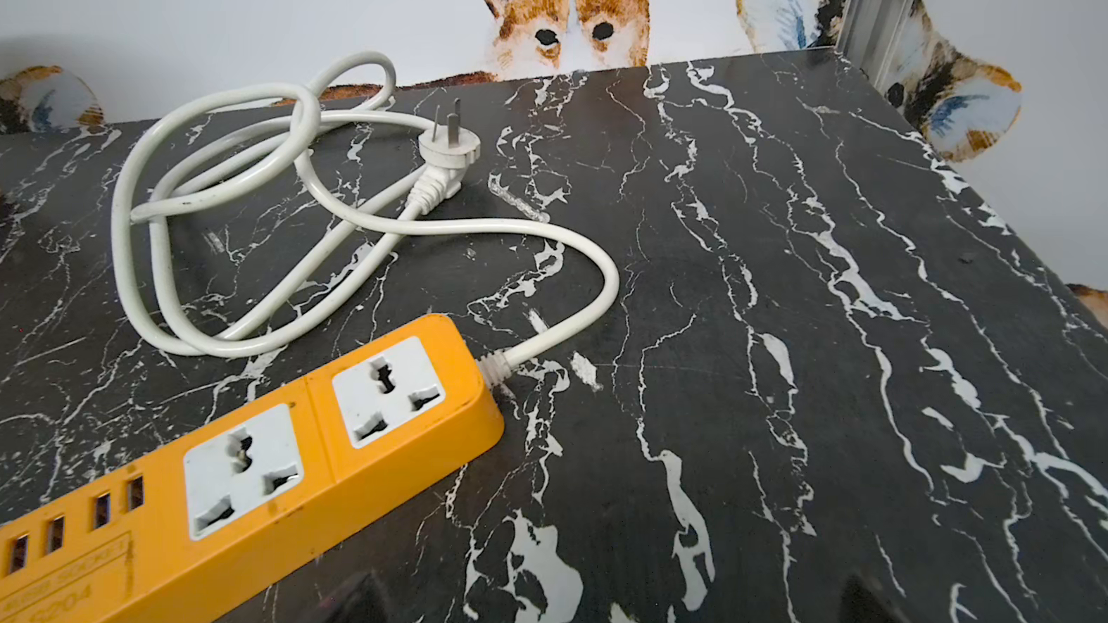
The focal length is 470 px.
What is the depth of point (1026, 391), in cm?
19.9
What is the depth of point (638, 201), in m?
0.284
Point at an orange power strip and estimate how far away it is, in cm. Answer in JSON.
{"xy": [93, 583], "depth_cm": 13.8}
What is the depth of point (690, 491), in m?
0.178
